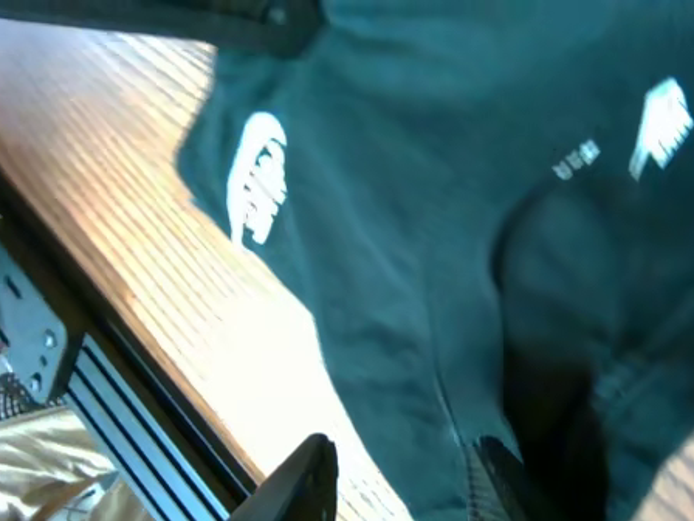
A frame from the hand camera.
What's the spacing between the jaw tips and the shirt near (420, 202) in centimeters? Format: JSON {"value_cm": 8.7}
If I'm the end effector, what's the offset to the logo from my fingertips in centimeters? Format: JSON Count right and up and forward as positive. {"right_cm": -5.4, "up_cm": 2.6, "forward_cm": 11.6}
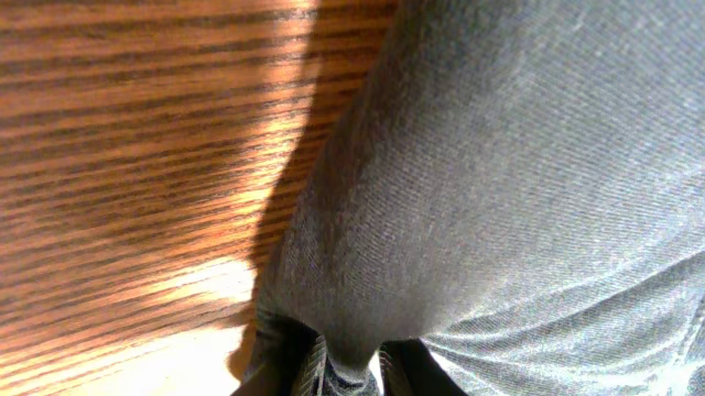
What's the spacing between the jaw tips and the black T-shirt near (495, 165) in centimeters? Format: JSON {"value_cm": 5.5}
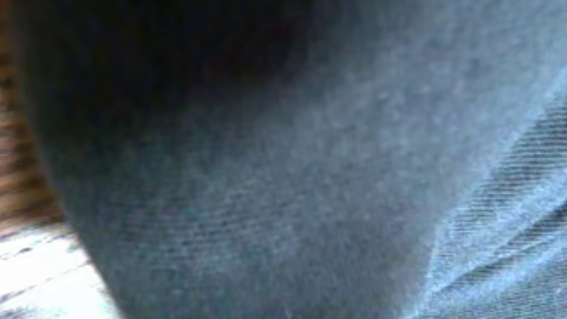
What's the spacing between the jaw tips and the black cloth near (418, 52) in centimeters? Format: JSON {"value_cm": 5.3}
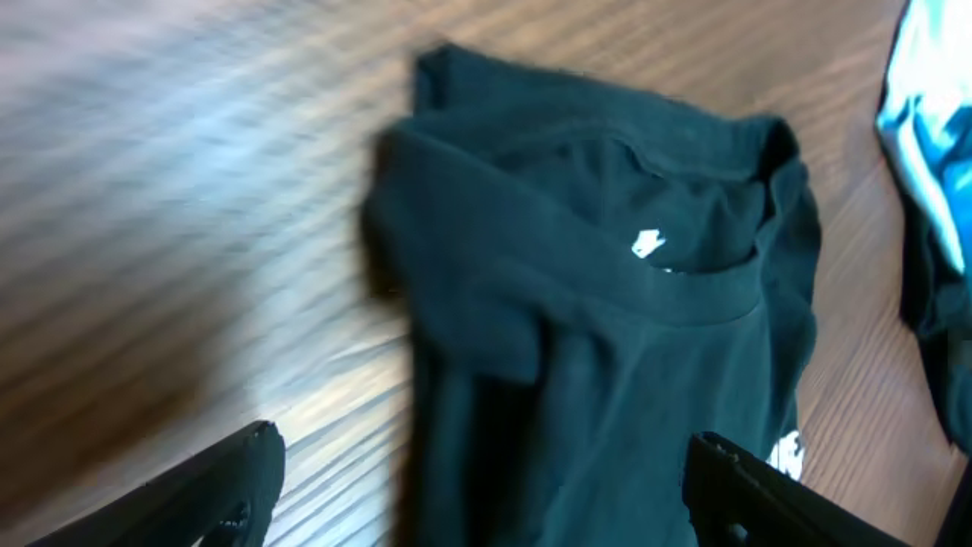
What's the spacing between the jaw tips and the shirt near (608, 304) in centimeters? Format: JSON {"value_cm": 7.2}
